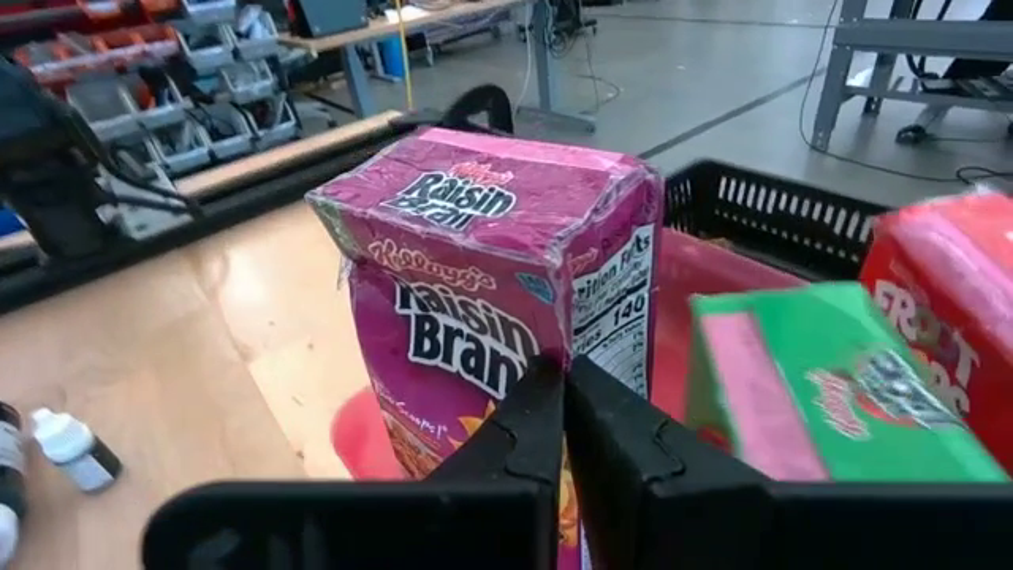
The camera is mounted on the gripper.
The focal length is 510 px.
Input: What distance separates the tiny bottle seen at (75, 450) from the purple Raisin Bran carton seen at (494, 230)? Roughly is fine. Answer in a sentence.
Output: Measured in 3D, the distance from the tiny bottle seen at (75, 450) to the purple Raisin Bran carton seen at (494, 230) is 259 mm.
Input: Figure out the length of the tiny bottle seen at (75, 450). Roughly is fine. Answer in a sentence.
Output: Taking its longest dimension, the tiny bottle seen at (75, 450) measures about 48 mm.
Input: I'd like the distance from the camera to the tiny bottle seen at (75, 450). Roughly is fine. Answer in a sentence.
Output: The camera is separated from the tiny bottle seen at (75, 450) by 236 mm.
